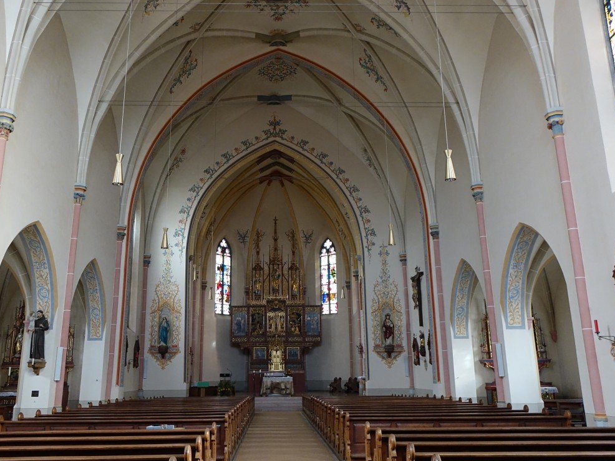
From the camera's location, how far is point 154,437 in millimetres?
7263

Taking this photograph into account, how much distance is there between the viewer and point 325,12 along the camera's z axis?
19400 mm

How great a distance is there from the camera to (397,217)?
26.8 meters

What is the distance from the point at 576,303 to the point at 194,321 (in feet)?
71.0

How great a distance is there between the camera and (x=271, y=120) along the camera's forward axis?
2698 cm

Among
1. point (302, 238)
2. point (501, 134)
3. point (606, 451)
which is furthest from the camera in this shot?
point (302, 238)

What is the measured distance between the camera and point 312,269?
1409 inches

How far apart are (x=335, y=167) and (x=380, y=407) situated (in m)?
15.2

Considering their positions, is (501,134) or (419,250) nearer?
(501,134)

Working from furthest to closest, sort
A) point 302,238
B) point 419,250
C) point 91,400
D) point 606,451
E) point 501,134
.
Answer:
point 302,238 > point 419,250 > point 91,400 > point 501,134 > point 606,451

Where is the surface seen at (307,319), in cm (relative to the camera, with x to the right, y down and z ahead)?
(1, 501, 3388)

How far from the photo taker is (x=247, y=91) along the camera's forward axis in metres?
24.9

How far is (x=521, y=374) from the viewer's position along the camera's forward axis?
1533 cm

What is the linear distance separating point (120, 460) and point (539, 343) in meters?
20.2

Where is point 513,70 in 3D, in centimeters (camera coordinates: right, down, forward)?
(509, -396, 1496)

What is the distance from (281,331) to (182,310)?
857cm

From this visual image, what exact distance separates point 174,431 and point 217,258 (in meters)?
27.1

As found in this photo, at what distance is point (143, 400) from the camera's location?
64.1 feet

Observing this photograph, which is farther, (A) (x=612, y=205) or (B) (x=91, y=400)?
(B) (x=91, y=400)

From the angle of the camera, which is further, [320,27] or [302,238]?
[302,238]

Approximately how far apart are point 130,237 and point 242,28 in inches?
327

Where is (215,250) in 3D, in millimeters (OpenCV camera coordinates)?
(-5353, 1176, 34886)

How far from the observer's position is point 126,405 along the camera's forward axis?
1556 centimetres
